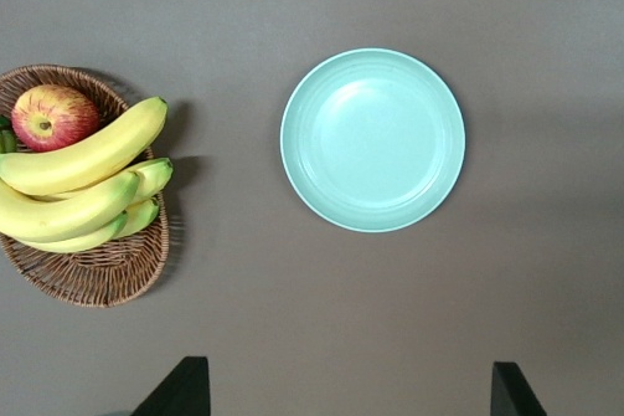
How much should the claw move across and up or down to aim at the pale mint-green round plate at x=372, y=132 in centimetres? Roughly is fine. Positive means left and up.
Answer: 0, 11
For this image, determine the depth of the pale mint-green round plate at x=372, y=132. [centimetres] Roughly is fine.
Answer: 53
